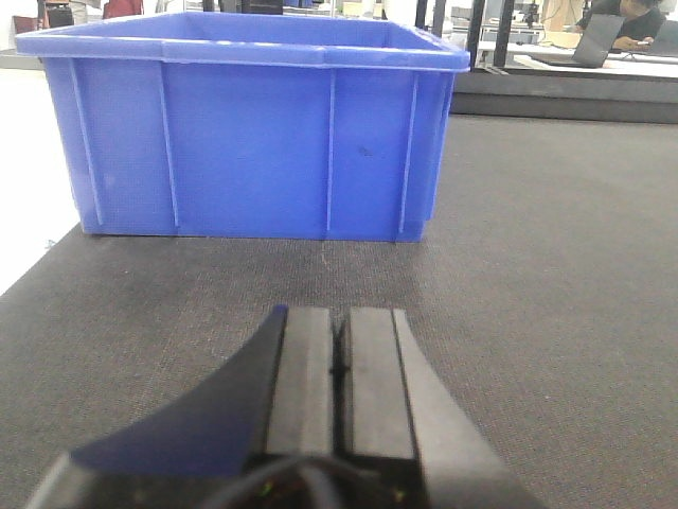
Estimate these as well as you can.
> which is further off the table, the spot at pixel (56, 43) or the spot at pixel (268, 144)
spot at pixel (56, 43)
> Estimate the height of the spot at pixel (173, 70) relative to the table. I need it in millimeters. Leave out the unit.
148
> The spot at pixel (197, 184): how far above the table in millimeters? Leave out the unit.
53
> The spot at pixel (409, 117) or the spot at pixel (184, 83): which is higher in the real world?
spot at pixel (184, 83)
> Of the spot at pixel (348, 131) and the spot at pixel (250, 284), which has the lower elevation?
spot at pixel (250, 284)
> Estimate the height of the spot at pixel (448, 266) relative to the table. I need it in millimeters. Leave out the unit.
0
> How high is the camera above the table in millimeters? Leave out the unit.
211
